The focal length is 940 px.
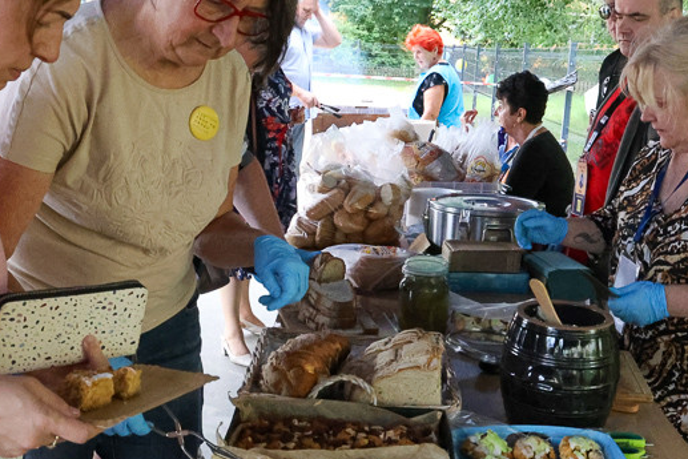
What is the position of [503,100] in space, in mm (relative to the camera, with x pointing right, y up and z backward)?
(859, 693, -5004)

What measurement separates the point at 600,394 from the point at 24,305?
1.16 metres

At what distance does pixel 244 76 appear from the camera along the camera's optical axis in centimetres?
212

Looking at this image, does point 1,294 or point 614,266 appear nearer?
point 1,294

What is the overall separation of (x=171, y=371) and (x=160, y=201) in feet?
1.45

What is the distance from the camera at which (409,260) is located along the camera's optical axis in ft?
8.37

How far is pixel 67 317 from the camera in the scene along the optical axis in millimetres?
1476

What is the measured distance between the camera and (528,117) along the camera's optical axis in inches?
196

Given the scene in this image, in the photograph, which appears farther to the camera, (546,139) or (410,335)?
(546,139)

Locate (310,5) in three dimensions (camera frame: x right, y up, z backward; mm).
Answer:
(-252, 1721, -7248)

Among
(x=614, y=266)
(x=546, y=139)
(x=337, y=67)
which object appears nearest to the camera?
(x=614, y=266)

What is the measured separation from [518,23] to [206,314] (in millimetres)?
12441

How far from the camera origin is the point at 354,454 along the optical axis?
1636 mm

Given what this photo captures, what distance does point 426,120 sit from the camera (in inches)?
299

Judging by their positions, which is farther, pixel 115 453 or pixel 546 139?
pixel 546 139

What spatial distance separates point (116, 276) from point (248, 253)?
46 centimetres

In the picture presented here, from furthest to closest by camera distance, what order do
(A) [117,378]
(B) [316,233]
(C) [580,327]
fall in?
(B) [316,233]
(C) [580,327]
(A) [117,378]

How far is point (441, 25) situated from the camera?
93.2ft

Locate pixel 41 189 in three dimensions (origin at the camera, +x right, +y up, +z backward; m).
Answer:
(-0.55, 0.07, -1.74)

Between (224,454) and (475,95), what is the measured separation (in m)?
11.2

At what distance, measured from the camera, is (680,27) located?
2563 millimetres

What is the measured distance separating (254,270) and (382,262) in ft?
2.24

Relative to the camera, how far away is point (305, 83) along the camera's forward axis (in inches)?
299
